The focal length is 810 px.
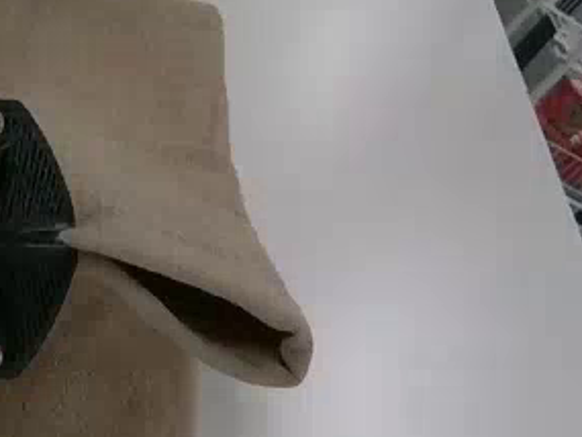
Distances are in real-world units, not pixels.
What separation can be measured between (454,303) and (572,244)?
0.20m

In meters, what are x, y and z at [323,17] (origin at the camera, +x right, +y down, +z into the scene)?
(0.029, -0.175, 0.703)

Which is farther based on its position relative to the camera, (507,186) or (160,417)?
(507,186)

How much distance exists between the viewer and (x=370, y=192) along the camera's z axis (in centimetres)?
55.4

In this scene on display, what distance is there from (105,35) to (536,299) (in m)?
0.34

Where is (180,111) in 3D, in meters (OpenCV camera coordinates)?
(-0.062, -0.061, 0.466)

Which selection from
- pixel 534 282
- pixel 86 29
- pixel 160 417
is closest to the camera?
pixel 160 417

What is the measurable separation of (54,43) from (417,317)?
26.3 centimetres

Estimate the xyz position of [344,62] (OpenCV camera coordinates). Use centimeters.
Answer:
(4.4, -12.9, 66.5)

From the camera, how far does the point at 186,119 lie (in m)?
0.47

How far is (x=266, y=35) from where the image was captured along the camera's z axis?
24.65 inches

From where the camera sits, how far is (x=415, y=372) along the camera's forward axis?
452 mm

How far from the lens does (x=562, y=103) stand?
1710 millimetres

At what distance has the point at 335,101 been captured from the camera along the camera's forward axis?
61.4cm

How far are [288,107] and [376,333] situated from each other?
0.629 feet

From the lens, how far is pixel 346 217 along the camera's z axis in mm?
519

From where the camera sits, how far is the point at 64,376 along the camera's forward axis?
32.0 cm

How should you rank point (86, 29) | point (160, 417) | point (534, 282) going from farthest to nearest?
point (534, 282), point (86, 29), point (160, 417)

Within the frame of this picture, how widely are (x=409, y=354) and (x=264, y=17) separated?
1.030 ft

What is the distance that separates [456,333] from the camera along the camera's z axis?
0.50 m

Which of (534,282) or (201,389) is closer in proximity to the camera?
(201,389)

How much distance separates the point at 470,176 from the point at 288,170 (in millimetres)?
196
